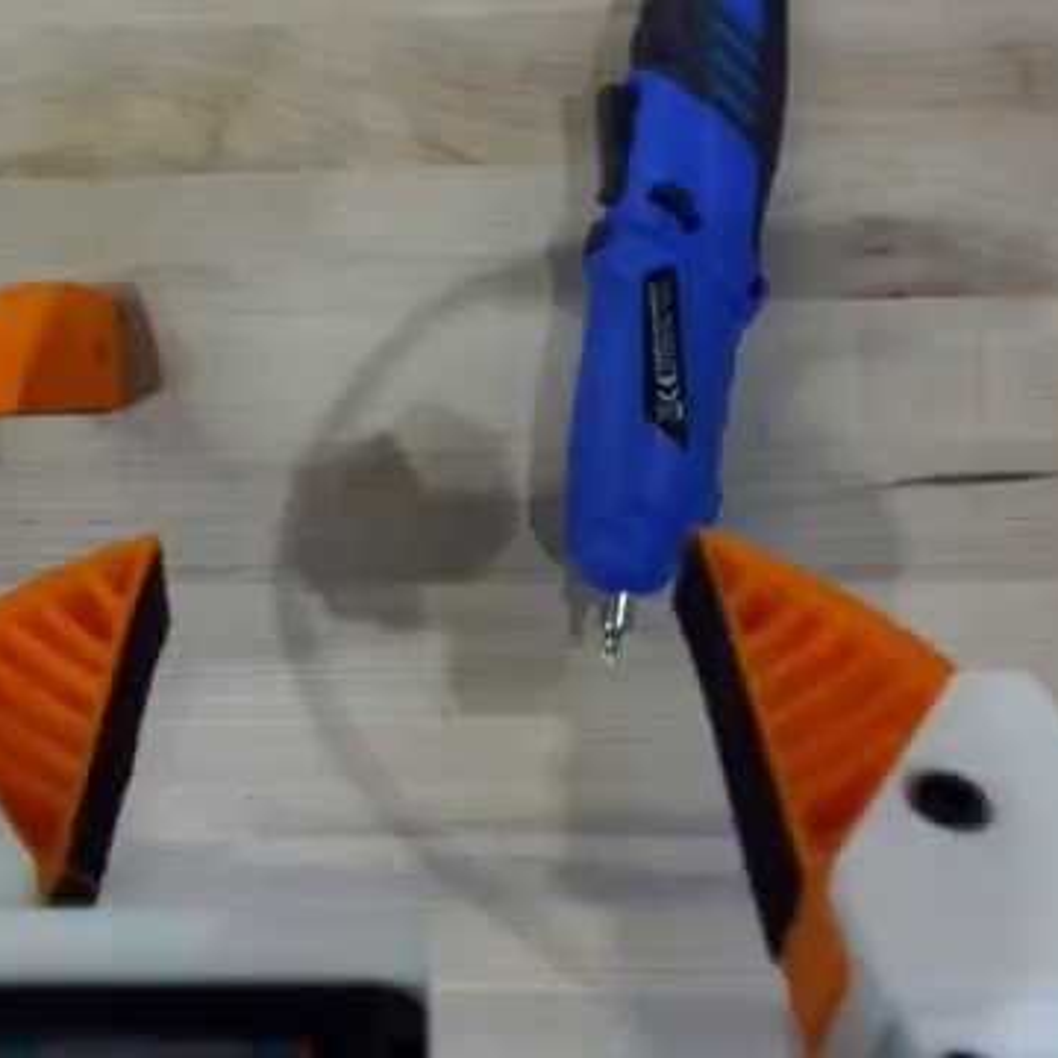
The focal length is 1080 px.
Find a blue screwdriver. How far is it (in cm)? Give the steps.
Pixel: (692, 119)
Opposite edges: (584, 320), (743, 334)
Apparent size = √((743 - 584)² + (334 - 320)²) = 160 px
Real size ≈ 4.7 cm
Depth = focal length × real size / apparent size = 1080 × 4.7 / 160 = 31.7 cm
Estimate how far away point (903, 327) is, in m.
0.347
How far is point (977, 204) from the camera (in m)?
0.342
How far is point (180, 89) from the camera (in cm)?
35.4
